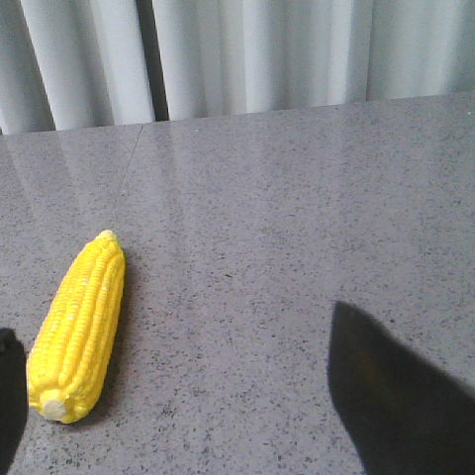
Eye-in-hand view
Question: Set the gripper width for the corn: how wide is it? I need it in m. Just the number.
Answer: 0.046

